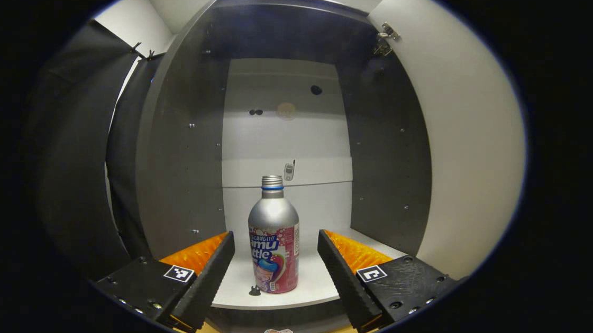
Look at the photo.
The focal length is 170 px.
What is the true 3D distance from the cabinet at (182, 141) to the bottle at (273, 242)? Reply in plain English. Approximately 17.0 centimeters.
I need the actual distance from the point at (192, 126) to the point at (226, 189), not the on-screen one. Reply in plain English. About 21.2 centimeters, straight-line.
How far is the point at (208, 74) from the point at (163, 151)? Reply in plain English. That's roughly 20.9 centimeters.
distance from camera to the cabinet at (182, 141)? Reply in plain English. Around 16.9 centimeters.
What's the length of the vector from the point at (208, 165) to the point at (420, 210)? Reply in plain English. Close to 37.6 centimeters.
